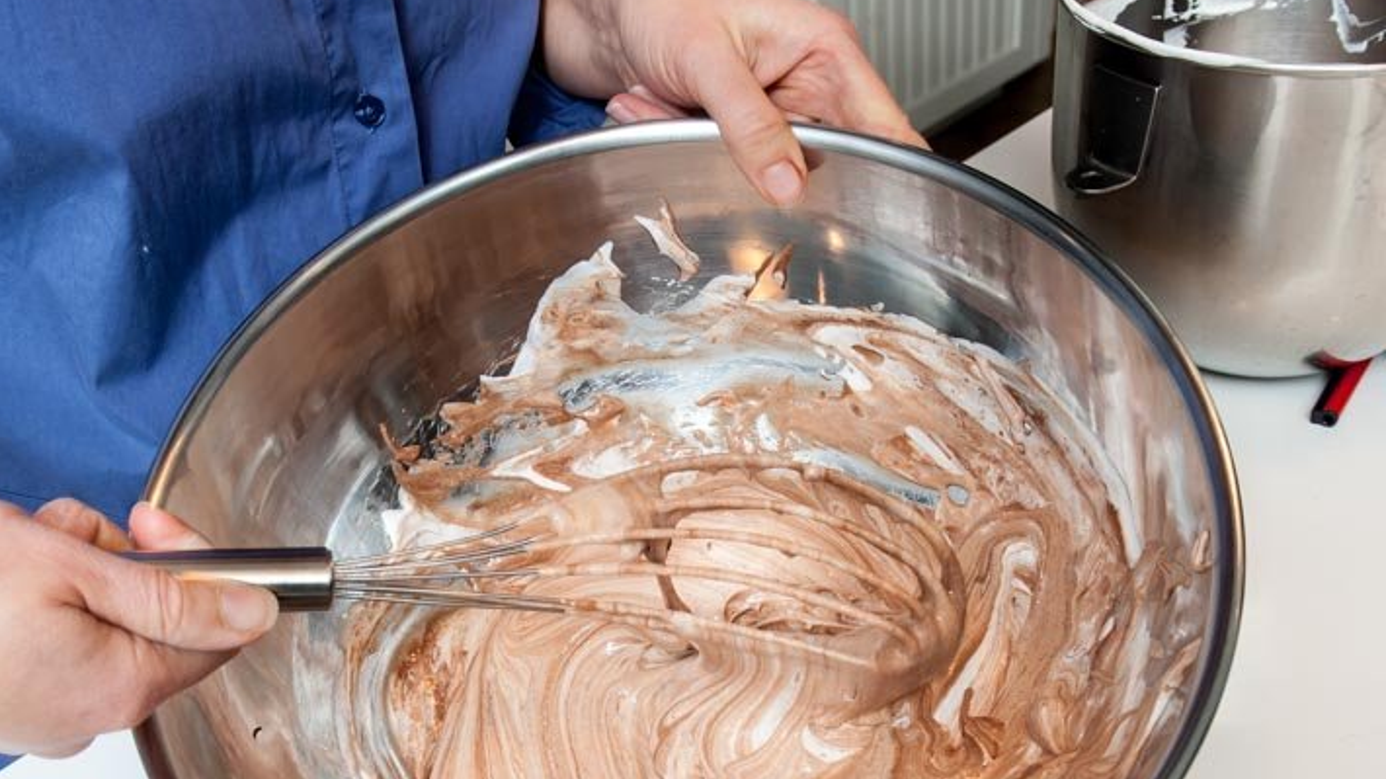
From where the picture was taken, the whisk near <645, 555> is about 69.3 centimeters away.
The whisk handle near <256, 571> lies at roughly 52.6 centimeters from the camera.
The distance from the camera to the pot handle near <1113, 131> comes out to 63.1 centimeters.
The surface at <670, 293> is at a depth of 70.0 centimeters.
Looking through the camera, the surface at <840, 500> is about 69.4 centimeters away.
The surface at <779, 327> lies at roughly 69.7 centimeters from the camera.
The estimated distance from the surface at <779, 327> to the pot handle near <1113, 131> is 13.2 centimeters.
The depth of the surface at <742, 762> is 63.6 centimeters.
